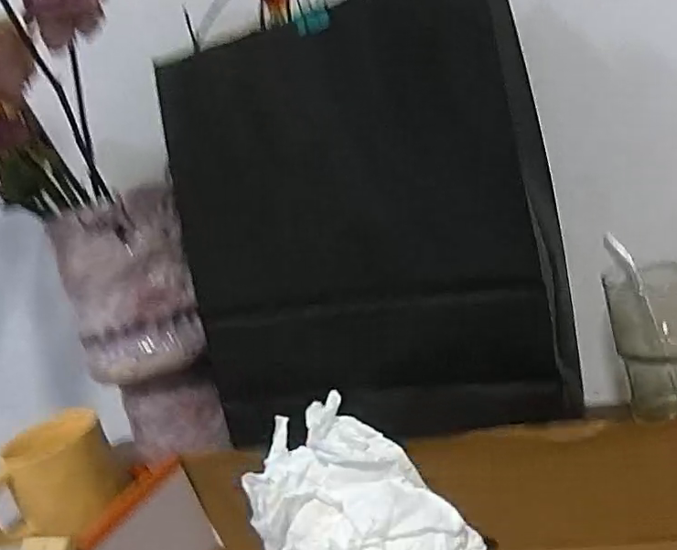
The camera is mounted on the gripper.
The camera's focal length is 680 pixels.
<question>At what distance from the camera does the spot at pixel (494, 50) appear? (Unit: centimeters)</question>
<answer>36.6 centimeters</answer>
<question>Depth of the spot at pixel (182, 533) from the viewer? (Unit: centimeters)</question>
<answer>38.9 centimeters</answer>
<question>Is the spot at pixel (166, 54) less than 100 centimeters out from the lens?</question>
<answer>yes</answer>
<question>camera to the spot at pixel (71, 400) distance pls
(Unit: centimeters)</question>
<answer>75.3 centimeters</answer>
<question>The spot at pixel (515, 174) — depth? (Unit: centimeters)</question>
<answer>37.9 centimeters</answer>
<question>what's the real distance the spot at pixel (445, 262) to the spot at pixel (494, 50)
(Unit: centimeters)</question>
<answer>13.3 centimeters</answer>
